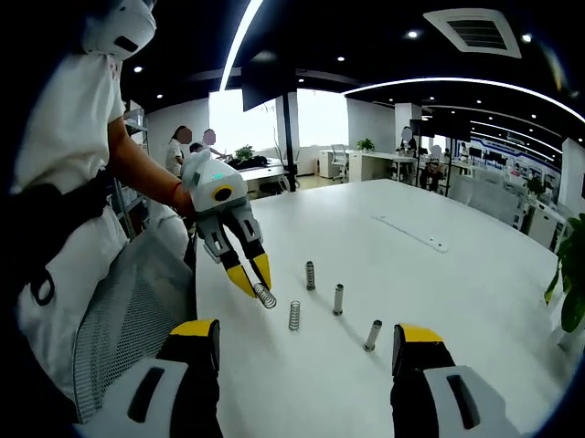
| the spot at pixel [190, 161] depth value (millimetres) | 203 |
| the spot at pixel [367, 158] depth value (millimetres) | 3728 |
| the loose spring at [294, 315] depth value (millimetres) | 290 |
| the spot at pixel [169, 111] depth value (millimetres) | 3028 |
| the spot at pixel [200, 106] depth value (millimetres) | 3292 |
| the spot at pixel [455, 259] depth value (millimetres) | 381 |
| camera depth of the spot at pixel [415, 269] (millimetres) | 372 |
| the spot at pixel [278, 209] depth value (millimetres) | 746 |
